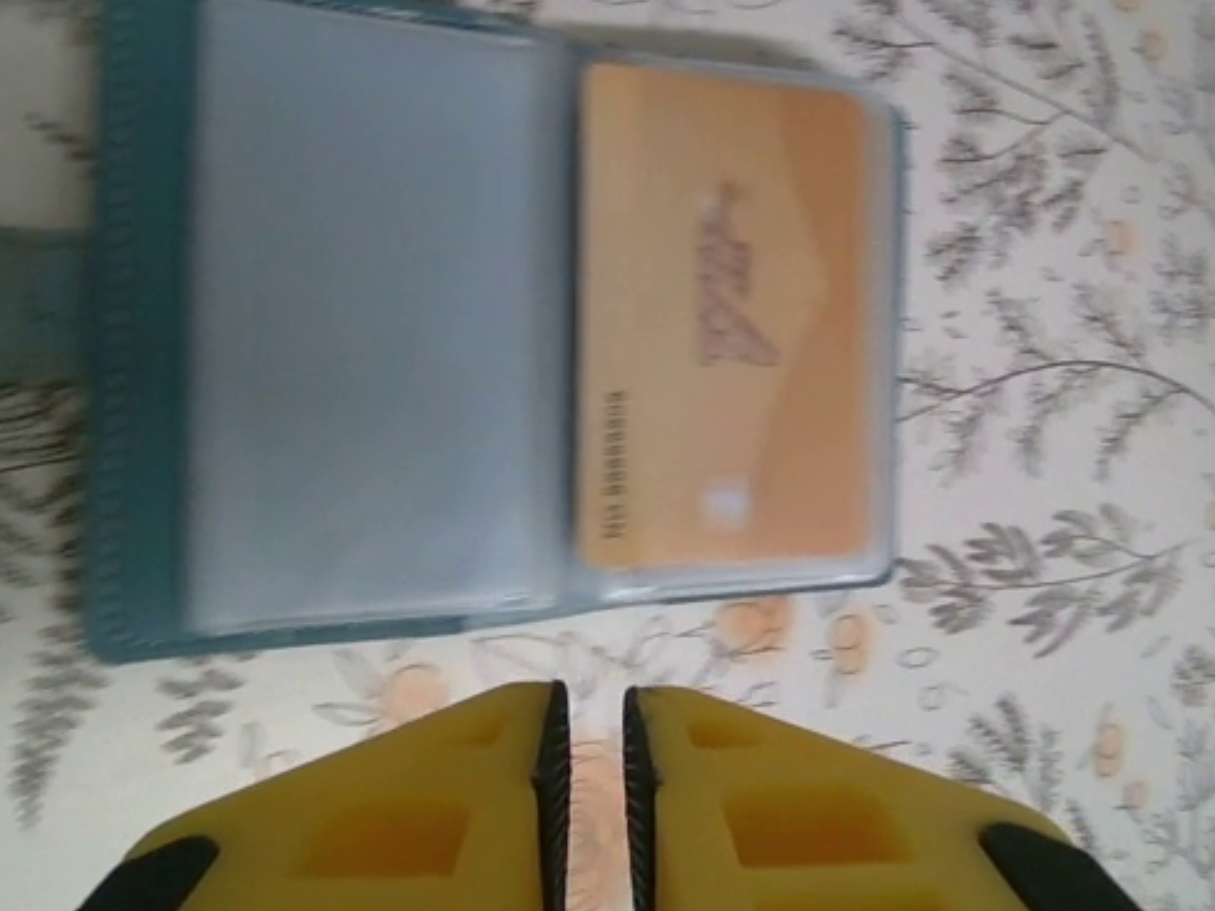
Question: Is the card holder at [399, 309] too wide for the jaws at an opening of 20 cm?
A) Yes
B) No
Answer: B) No

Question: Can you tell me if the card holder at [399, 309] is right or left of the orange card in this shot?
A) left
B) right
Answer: A) left

